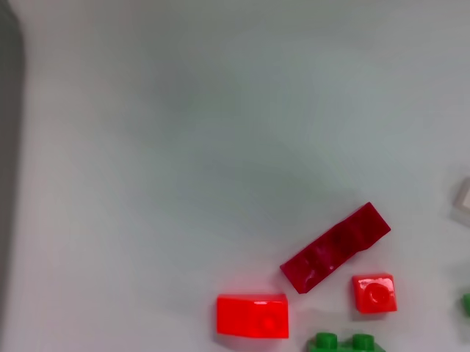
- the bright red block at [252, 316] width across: 19 mm.
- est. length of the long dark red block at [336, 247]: 50 mm.
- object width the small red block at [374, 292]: 17 mm.
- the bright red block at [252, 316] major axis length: 33 mm.
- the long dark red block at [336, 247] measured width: 15 mm.
